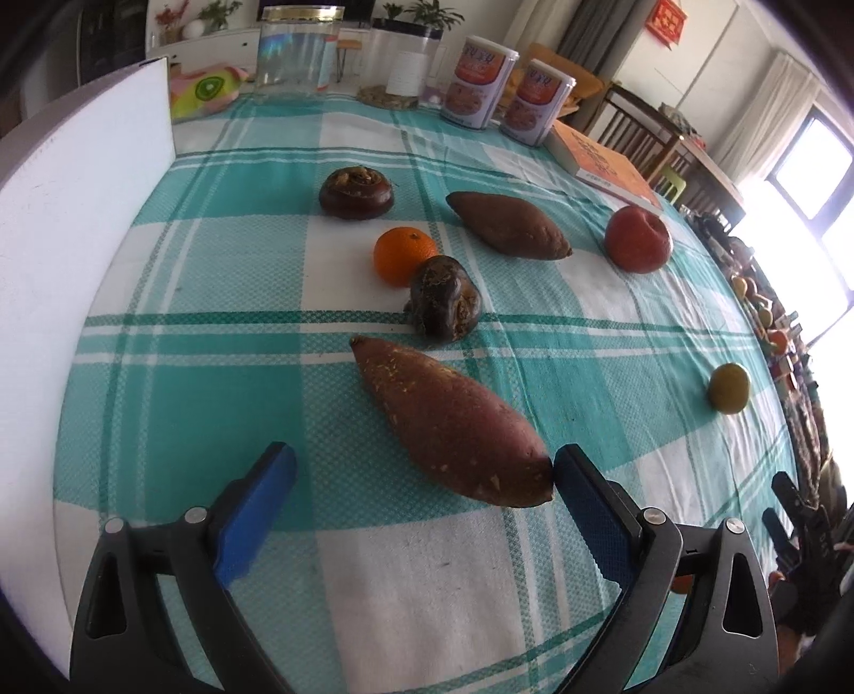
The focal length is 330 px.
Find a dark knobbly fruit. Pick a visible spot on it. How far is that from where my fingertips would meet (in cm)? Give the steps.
Where the fingertips would meet: pixel (422, 439), depth ≈ 13.1 cm
Dark knobbly fruit: pixel (445, 304), depth ≈ 14.0 cm
Forward = object depth - fingertip depth = 14.0 - 13.1 = 0.9 cm
Right of the fingertips ≈ 1.0 cm
Down from the fingertips ≈ -5.6 cm
Total distance = sqrt(forward^2 + right^2 + down^2) = sqrt(0.9^2 + 1.0^2 + (-5.6)^2) = 5.8 cm
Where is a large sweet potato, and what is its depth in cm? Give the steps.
Location: (449, 426)
Edge pixels: (416, 464), (478, 382)
Size in the image = sqrt((478 - 416)^2 + (464 - 382)^2) = 103 px
Real size ≈ 3.7 cm
Distance = focal length * real size / size in the image = 330 * 3.7 / 103 = 11.9 cm
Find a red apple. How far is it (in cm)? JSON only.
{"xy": [638, 238], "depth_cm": 23.1}
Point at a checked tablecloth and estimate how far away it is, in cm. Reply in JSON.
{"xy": [213, 406], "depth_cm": 11.7}
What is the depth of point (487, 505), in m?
0.13
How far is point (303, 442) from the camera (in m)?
0.12
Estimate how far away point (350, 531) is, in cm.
11.0
